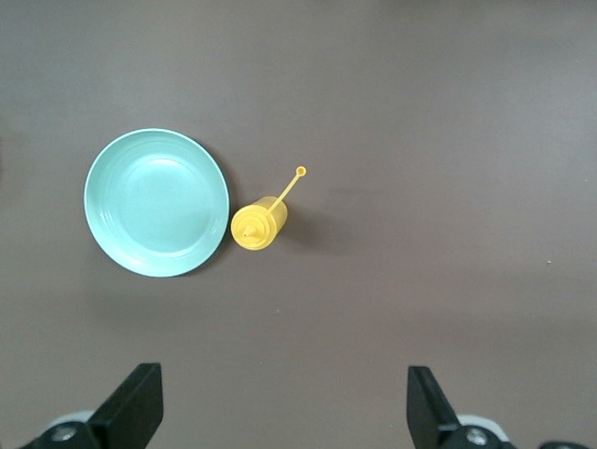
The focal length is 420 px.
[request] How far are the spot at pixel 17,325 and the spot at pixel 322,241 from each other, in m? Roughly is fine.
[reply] Straight line: 0.47 m.
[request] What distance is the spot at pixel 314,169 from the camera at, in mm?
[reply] Somewhere near 568 mm.
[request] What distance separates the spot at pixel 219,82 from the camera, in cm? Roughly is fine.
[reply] About 56 cm.
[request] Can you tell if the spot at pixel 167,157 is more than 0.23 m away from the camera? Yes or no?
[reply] yes
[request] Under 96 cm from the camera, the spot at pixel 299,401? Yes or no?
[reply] yes
